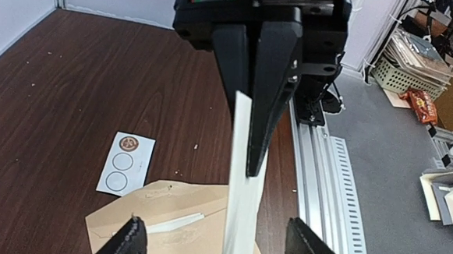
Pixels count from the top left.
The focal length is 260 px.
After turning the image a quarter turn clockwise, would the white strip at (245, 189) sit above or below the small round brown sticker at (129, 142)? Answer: below
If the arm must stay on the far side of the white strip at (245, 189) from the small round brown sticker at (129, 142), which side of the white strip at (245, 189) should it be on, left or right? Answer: right
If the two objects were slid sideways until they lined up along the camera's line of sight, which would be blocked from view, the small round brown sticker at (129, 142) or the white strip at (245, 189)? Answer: the small round brown sticker
